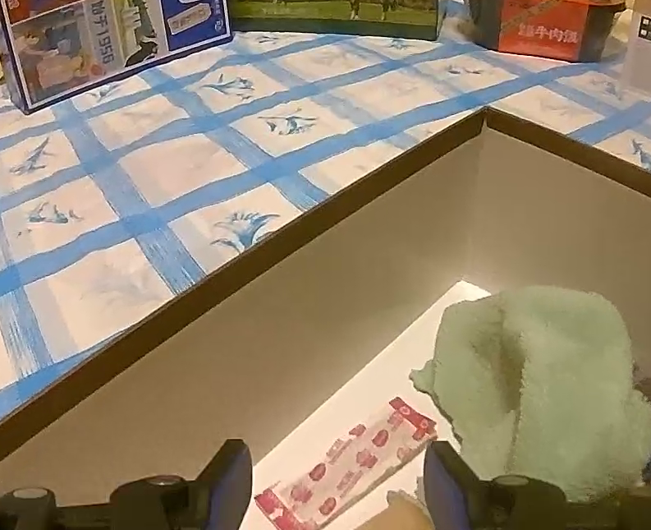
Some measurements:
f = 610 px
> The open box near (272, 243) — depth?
About 22.1 cm
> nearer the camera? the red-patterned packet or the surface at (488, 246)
The red-patterned packet
